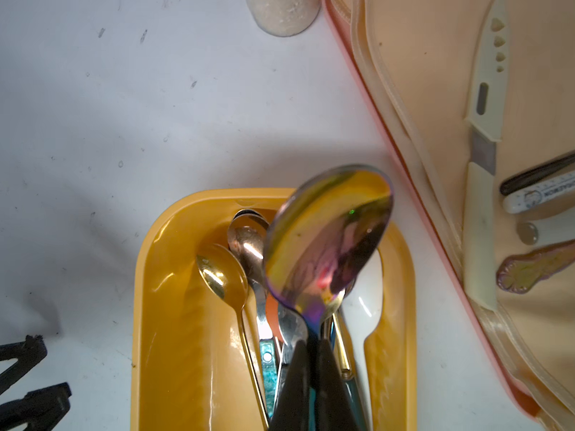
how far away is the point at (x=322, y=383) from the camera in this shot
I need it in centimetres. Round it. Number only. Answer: 7
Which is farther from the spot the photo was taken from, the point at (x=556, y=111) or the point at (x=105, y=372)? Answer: point at (x=105, y=372)
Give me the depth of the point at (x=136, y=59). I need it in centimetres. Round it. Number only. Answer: 22
